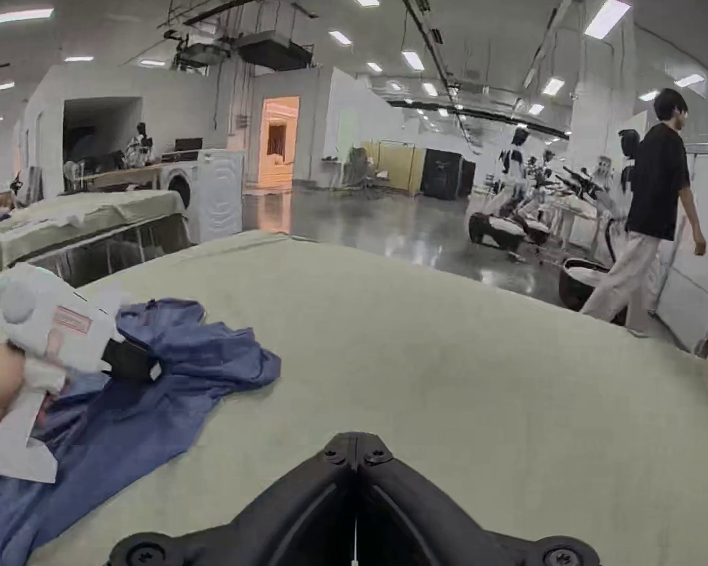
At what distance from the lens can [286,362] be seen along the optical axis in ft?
1.537

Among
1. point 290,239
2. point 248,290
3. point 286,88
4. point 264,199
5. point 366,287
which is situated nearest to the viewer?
point 248,290

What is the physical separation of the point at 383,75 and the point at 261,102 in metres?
3.239

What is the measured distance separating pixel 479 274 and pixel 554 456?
2390mm

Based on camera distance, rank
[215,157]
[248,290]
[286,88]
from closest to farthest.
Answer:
[248,290] < [215,157] < [286,88]

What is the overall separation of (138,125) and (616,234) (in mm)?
6978

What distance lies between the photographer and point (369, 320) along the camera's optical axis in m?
0.627

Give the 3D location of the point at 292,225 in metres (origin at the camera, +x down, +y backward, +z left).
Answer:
(-0.707, -3.594, 0.741)

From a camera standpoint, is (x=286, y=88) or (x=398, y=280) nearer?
(x=398, y=280)

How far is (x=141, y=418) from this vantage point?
30.9 centimetres

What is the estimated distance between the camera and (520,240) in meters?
3.290

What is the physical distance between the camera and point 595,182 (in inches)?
64.04

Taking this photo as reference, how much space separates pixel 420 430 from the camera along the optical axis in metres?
0.360

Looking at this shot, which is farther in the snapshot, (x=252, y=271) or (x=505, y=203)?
(x=505, y=203)

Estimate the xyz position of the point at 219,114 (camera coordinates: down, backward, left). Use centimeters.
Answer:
(-433.6, -646.6, 338.6)

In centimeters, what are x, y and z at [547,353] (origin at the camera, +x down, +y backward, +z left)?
(14.9, -56.3, -42.8)

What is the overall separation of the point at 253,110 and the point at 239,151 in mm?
5633

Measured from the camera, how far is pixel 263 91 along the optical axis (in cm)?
660.2

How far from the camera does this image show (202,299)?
63.7 cm

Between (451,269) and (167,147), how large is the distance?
6.855m

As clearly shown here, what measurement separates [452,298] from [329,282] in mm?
335

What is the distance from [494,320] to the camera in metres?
0.685

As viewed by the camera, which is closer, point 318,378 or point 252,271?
point 318,378
